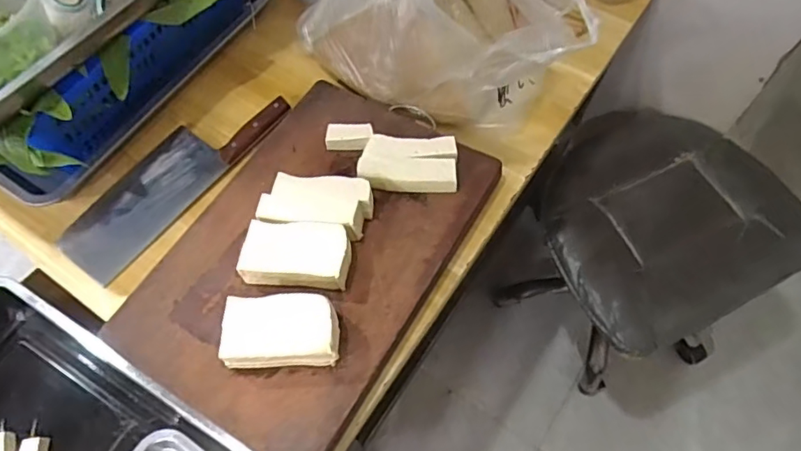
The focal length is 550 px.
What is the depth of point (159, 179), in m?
0.75
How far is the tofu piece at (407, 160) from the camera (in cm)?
69.7
